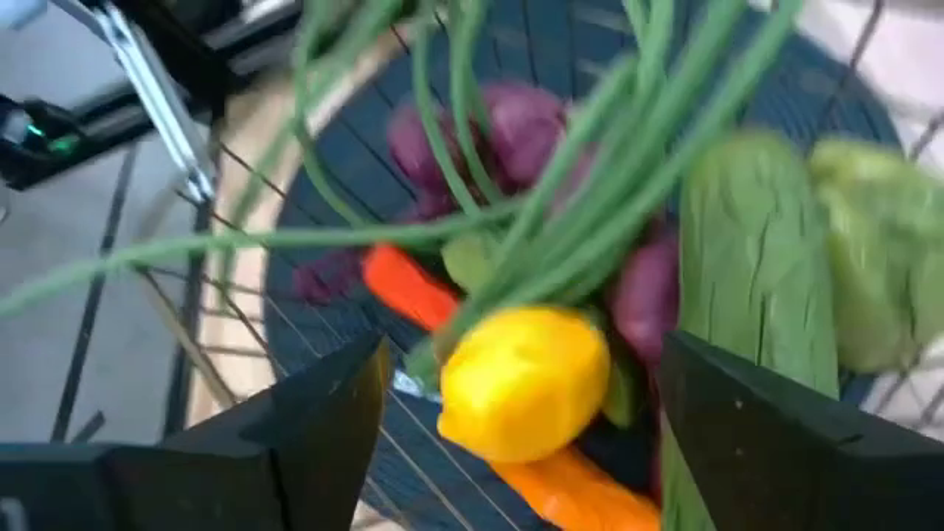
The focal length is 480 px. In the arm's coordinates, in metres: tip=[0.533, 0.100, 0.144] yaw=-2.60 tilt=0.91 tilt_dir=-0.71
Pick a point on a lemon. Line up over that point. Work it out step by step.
Lemon: at (524, 382)
Going straight down, the gripper lands at: (586, 410)
Offset right in the picture: about -0.017 m
Offset up in the picture: about 0.007 m
Picture right, in the arm's axes = (cos(yaw), sin(yaw)) = (cos(-2.60), sin(-2.60)) = (-0.857, -0.516)
Picture up, in the arm's axes = (-sin(yaw), cos(yaw)) = (0.516, -0.857)
Move = offset right * picture right + offset up * picture up = -0.017 * (-0.857, -0.516) + 0.007 * (0.516, -0.857) = (0.018, 0.003) m
Target = tip + move = (0.533, 0.100) + (0.018, 0.003) = (0.551, 0.103) m
Distance to move = sqrt(0.018^2 + 0.003^2) = 0.018 m
Lined up before the move (within 0.02 m)? 0.018 < 0.02, so yes
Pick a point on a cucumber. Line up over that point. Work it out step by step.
Cucumber: at (745, 266)
Going straight down, the gripper lands at: (586, 410)
Offset right in the picture: about 0.052 m
Offset up in the picture: about 0.021 m
Picture right, in the arm's axes = (cos(yaw), sin(yaw)) = (cos(-2.60), sin(-2.60)) = (-0.857, -0.516)
Picture up, in the arm's axes = (-sin(yaw), cos(yaw)) = (0.516, -0.857)
Move = offset right * picture right + offset up * picture up = 0.052 * (-0.857, -0.516) + 0.021 * (0.516, -0.857) = (-0.034, -0.045) m
Target = tip + move = (0.533, 0.100) + (-0.034, -0.045) = (0.499, 0.055) m
Distance to move = sqrt((-0.034)^2 + (-0.045)^2) = 0.056 m
Lined up before the move (within 0.02 m)? 0.056 >= 0.02, so no
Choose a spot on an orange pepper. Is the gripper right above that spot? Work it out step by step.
Orange pepper: at (415, 288)
Going straight down, the gripper lands at: (586, 410)
Offset right in the picture: about -0.091 m
Offset up in the picture: about 0.078 m
Picture right, in the arm's axes = (cos(yaw), sin(yaw)) = (cos(-2.60), sin(-2.60)) = (-0.857, -0.516)
Picture up, in the arm's axes = (-sin(yaw), cos(yaw)) = (0.516, -0.857)
Move = offset right * picture right + offset up * picture up = -0.091 * (-0.857, -0.516) + 0.078 * (0.516, -0.857) = (0.118, -0.020) m
Target = tip + move = (0.533, 0.100) + (0.118, -0.020) = (0.651, 0.080) m
Distance to move = sqrt(0.118^2 + (-0.020)^2) = 0.120 m
Lined up (within 0.02 m)? 0.120 >= 0.02, so no
